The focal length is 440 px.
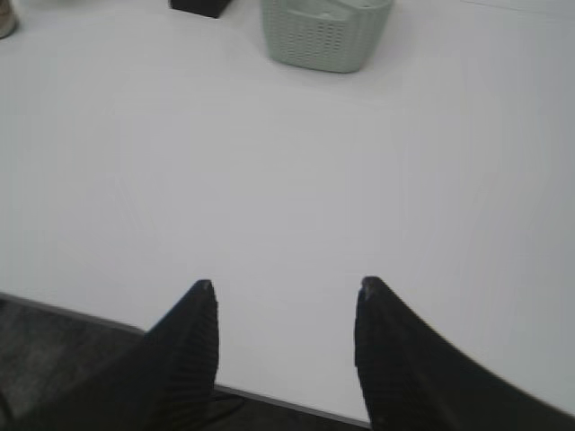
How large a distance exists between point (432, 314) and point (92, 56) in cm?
47.2

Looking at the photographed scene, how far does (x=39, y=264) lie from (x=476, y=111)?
464mm

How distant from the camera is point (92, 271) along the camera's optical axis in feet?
1.194

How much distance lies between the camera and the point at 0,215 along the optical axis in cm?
39.2

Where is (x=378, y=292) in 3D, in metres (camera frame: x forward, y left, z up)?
(0.107, -0.022, -0.023)

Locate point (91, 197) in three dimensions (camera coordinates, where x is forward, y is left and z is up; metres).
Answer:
(0.408, 0.182, 0.001)

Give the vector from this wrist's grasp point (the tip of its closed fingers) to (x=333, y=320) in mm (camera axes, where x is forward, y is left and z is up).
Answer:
(228, -36, -71)

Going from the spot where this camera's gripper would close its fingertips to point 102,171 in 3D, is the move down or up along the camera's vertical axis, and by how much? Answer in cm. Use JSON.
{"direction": "up", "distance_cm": 5.2}

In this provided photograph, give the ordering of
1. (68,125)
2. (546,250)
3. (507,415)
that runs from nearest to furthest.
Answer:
1. (507,415)
2. (546,250)
3. (68,125)

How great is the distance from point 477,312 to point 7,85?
0.531 meters

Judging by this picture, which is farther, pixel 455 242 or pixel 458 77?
pixel 458 77

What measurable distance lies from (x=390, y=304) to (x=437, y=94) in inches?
18.31

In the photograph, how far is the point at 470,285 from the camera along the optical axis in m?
0.371

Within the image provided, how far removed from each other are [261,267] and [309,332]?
6.8cm

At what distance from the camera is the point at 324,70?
534 millimetres

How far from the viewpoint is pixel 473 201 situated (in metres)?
0.424

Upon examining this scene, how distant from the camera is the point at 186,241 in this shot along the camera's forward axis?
1.262ft

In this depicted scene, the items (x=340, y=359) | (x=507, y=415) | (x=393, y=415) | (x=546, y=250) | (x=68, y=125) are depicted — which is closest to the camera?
(x=507, y=415)

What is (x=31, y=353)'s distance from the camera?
109.8 centimetres

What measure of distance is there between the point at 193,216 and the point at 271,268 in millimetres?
88

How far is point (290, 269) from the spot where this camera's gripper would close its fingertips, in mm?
255

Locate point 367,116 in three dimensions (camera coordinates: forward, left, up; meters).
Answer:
(0.491, -0.087, 0.091)

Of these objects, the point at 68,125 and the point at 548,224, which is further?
the point at 68,125

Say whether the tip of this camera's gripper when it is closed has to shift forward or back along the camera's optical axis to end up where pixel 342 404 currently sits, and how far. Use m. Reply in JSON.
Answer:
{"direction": "forward", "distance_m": 0.192}

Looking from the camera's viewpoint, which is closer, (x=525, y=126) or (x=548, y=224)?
(x=548, y=224)

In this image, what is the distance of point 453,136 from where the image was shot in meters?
0.477

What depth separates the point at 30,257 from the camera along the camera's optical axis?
37.0 cm
